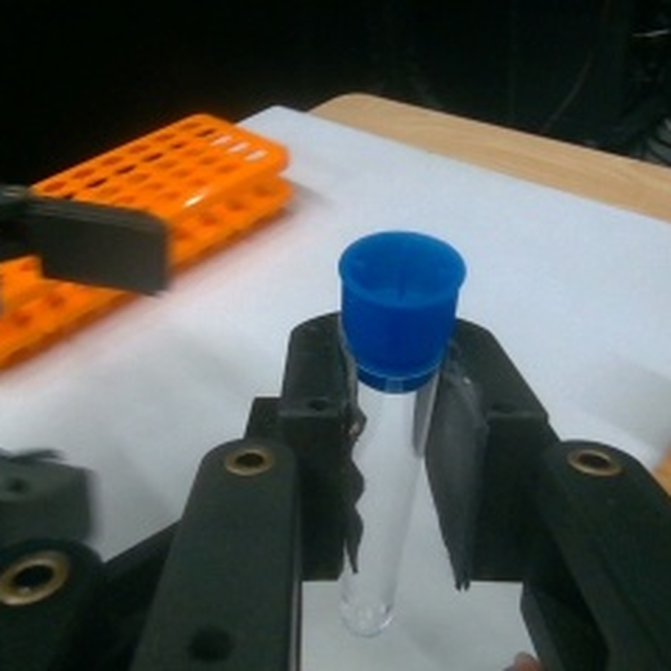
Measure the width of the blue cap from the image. 1.2 centimetres.
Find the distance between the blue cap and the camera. 6.9 centimetres.
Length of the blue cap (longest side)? 1.8 centimetres.
